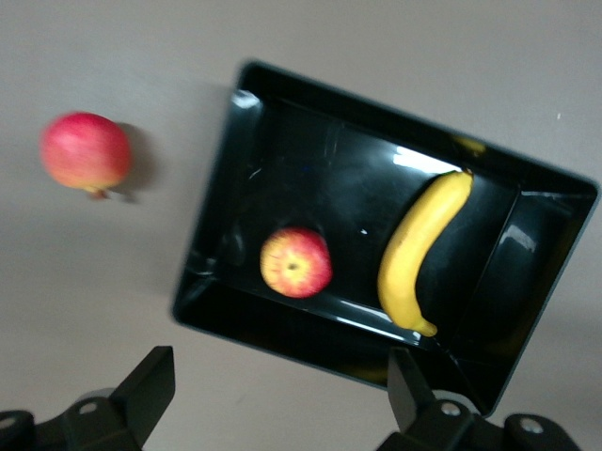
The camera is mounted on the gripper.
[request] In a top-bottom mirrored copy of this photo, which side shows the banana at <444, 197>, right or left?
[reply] Right.
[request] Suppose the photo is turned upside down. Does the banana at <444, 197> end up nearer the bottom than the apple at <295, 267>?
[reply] Yes.
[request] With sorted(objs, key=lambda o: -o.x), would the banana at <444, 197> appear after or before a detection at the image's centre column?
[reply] Before.
